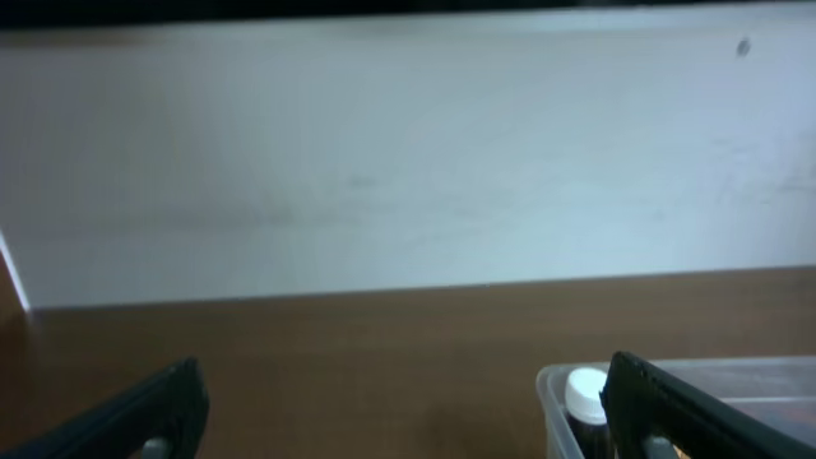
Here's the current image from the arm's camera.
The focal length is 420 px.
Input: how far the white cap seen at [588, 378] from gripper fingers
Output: 214mm.
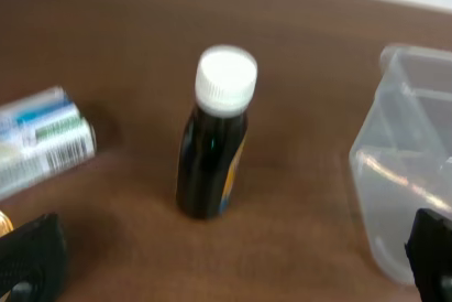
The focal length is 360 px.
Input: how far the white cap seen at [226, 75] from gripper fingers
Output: 93mm.
